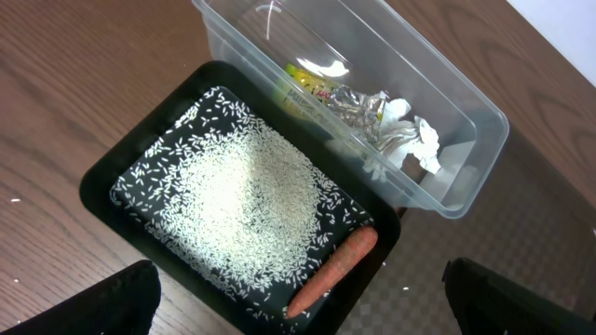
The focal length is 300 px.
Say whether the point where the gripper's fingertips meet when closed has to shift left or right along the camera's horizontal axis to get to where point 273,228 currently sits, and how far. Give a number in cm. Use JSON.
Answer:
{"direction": "left", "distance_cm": 2.8}

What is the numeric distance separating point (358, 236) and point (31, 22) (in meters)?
0.399

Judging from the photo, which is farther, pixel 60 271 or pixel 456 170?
pixel 456 170

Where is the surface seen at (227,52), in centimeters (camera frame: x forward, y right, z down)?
(29.2, -7.0, -11.2)

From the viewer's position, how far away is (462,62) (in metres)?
0.434

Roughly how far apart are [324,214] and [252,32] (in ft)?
0.756

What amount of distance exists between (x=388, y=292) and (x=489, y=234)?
0.166 metres

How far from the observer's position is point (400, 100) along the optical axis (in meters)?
0.375

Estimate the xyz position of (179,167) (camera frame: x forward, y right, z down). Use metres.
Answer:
(0.313, -0.125, -0.001)

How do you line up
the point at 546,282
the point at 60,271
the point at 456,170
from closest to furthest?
the point at 60,271, the point at 456,170, the point at 546,282

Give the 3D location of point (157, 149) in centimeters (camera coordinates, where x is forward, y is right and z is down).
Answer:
(31.0, -14.6, -1.9)

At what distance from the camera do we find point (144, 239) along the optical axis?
292 mm

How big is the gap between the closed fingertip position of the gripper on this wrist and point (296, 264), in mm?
242

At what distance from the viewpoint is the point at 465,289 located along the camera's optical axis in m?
0.086

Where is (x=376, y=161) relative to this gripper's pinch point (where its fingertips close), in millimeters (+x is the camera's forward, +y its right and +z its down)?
(183, 71, -40)

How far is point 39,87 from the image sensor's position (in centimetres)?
29.4

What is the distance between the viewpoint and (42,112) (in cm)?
29.2

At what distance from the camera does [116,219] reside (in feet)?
0.943

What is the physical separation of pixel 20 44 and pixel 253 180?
26.5cm

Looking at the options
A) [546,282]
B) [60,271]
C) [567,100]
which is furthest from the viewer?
[567,100]

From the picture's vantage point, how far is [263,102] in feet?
1.074

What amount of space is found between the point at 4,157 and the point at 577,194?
71.2 centimetres

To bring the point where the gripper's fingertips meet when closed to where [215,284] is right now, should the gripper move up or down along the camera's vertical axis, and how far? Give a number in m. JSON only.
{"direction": "down", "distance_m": 0.084}

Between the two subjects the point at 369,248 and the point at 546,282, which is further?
the point at 546,282

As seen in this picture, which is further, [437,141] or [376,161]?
[437,141]

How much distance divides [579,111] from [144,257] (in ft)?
2.134

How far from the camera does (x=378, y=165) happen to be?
28.5cm
